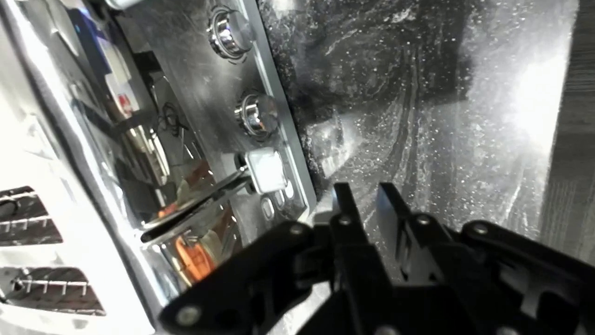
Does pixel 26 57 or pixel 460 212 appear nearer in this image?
pixel 26 57

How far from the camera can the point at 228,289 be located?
0.09 metres

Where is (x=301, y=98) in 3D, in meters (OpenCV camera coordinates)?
(0.001, -0.059, 0.288)

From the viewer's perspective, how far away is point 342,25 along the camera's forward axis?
9.90 inches

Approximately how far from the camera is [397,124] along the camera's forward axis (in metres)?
0.27

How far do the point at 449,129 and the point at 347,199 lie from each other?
0.14 meters

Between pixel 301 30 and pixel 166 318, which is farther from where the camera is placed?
pixel 301 30

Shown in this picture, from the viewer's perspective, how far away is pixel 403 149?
270 mm

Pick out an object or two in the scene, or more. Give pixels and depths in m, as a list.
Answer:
- toaster (195,93): 0.215 m

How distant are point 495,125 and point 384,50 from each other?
0.09m

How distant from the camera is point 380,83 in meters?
0.26

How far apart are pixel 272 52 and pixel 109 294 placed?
8.15 inches

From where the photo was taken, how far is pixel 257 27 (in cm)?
26.2

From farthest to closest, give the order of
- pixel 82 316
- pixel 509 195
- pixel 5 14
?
pixel 509 195
pixel 82 316
pixel 5 14

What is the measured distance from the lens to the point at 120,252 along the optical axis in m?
0.18

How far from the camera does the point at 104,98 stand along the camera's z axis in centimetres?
17.4

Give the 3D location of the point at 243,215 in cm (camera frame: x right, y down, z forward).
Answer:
(-3.8, 3.1, 23.1)
